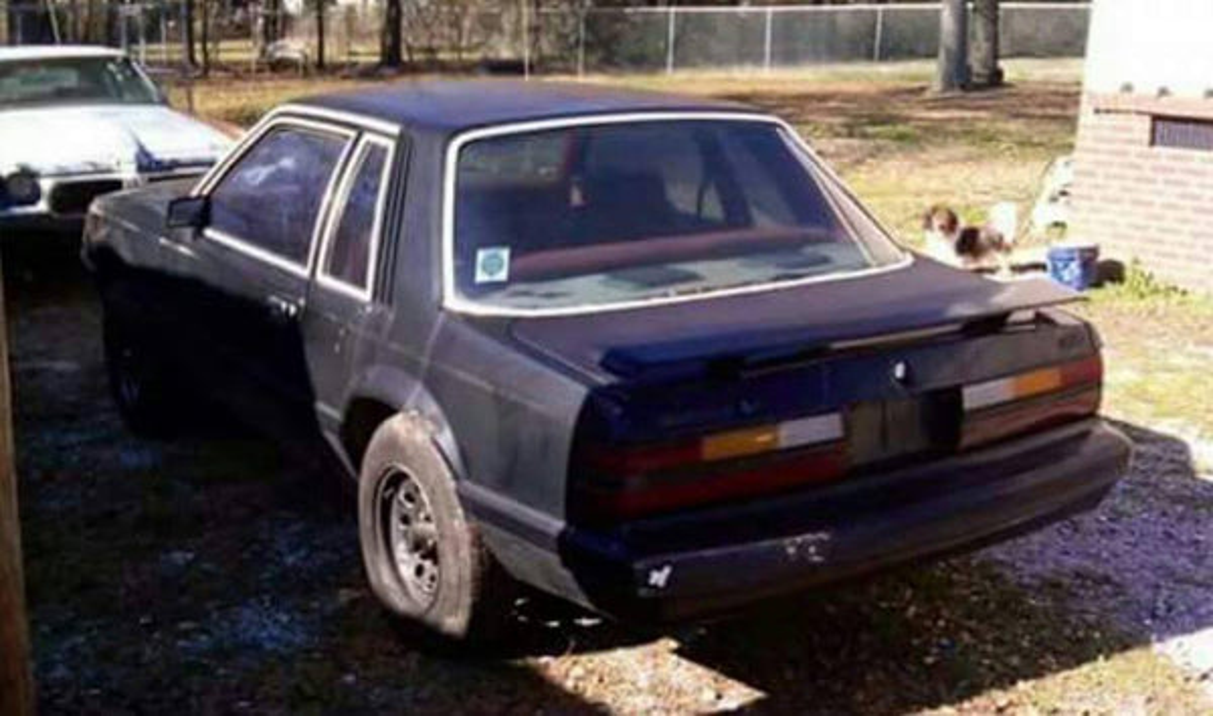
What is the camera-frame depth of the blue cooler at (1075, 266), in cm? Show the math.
Edge pixels: (1046, 266), (1097, 266)
Real size across the view ≈ 31.2 cm
Apparent size = 1097 - 1046 = 51 px
Focal length ≈ 1470 px
Depth = focal length · real size / apparent size = 1470 · 31.2 / 51 = 899.3 cm
